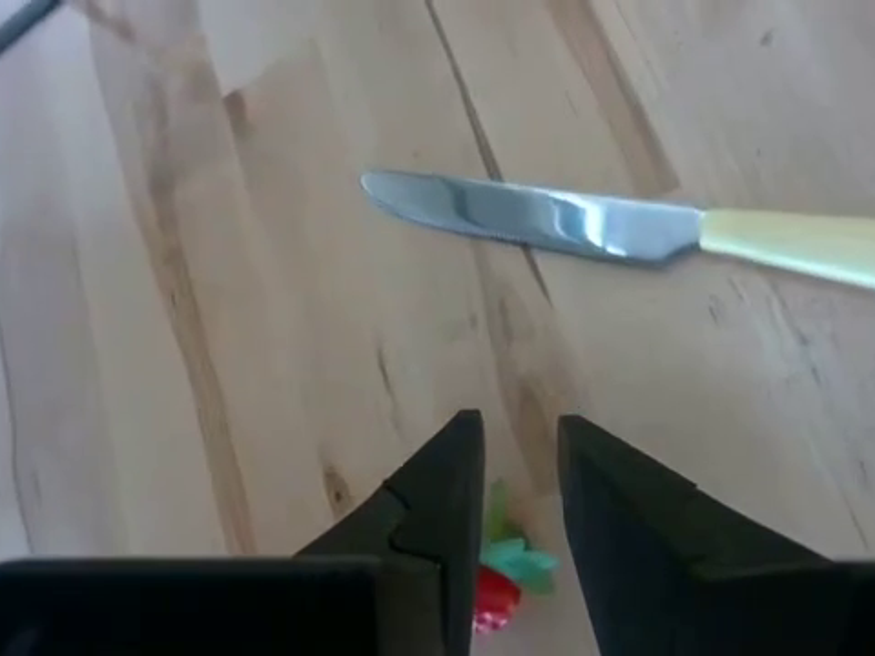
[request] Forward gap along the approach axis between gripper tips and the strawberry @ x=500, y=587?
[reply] 1.4 centimeters
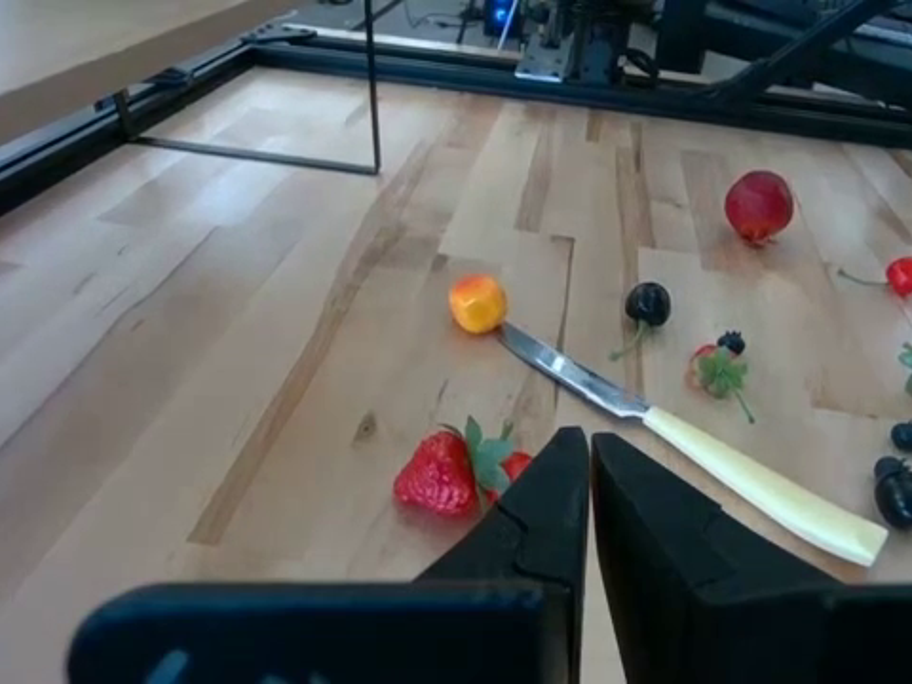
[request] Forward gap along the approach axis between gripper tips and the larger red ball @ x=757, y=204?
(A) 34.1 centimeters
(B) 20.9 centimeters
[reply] A
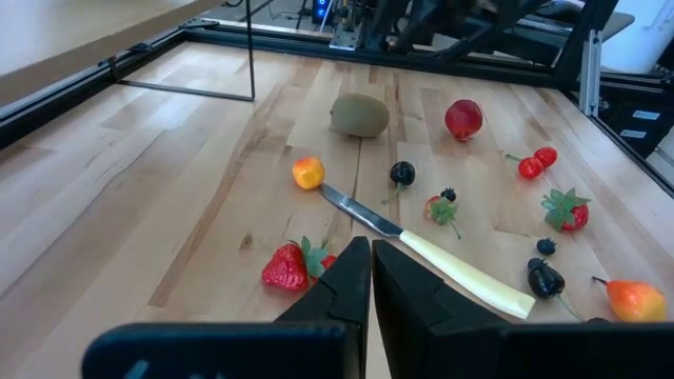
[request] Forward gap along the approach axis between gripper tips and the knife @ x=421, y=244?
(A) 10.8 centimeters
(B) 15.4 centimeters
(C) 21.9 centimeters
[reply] B
